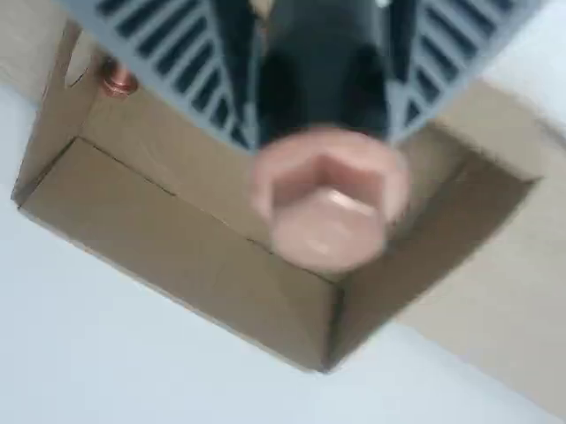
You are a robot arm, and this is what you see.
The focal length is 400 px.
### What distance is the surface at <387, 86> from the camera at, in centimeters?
10.6 cm

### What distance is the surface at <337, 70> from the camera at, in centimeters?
10.1 cm

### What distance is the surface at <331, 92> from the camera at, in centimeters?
9.7 cm

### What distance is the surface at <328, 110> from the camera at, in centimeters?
9.5 cm

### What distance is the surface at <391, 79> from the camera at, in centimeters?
10.6 cm

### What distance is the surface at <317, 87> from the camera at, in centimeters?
9.8 cm

